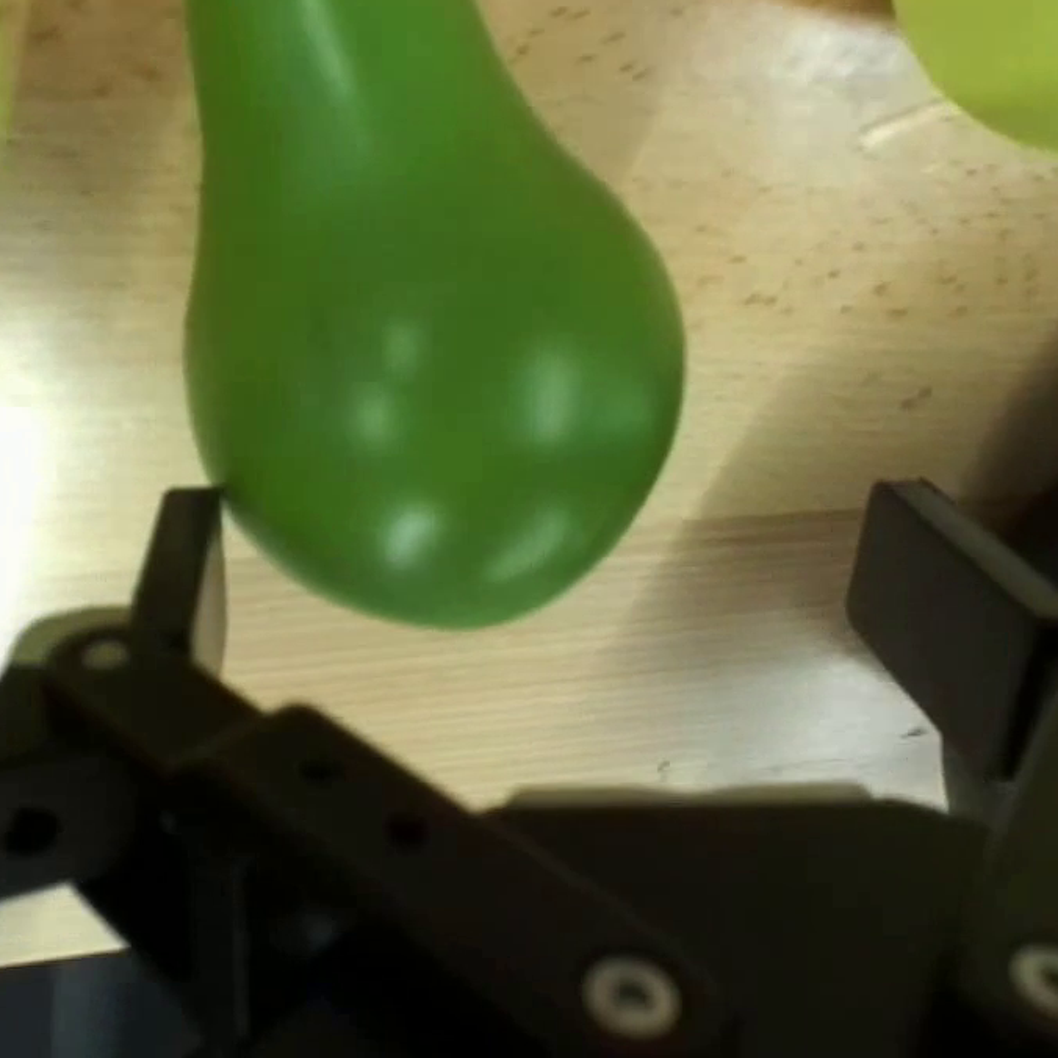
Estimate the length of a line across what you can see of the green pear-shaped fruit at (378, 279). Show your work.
Real span: about 5.6 cm
Endpoints: (194, 279), (667, 279)
Apparent span = 667 - 194 = 473 px
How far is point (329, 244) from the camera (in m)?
0.125
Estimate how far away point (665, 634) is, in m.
0.228
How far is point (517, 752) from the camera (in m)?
0.240
